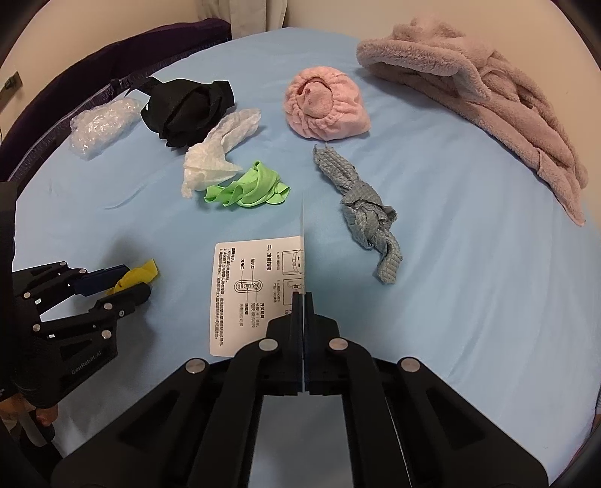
The range from the camera to point [207, 167] is 0.18 metres.
By my estimate, point [396, 246] is 0.16 metres from the camera.
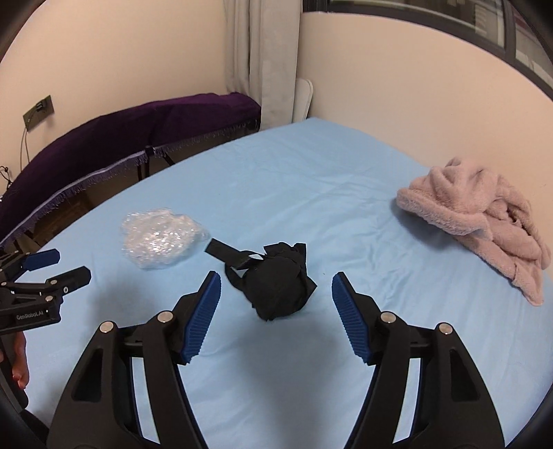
The range from the camera to point [274, 382] is 0.20 metres.
By my estimate, point [401, 73] is 0.47 metres from the camera.
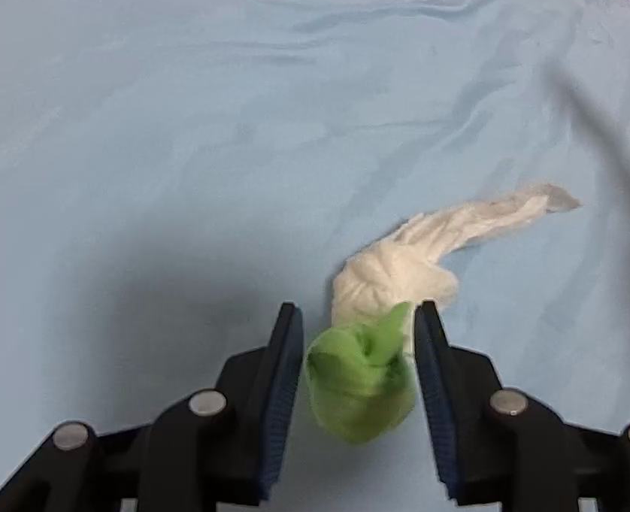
The range from the camera to point [271, 79] is 0.21 metres.
By my estimate, point [181, 456] is 0.07 metres from the camera.
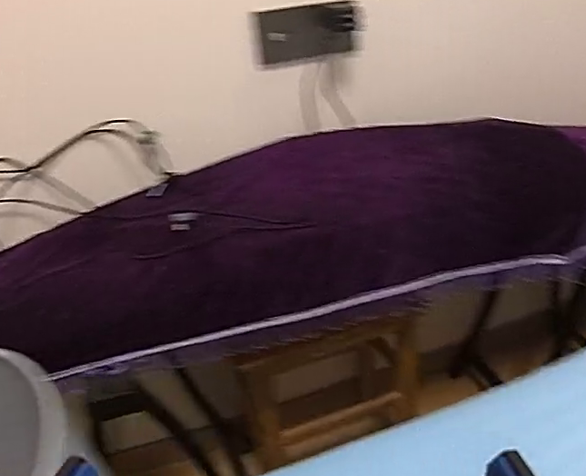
The range from the camera to point [526, 400] is 0.60 metres.
By my estimate, point [407, 16] is 0.89 metres from the camera.
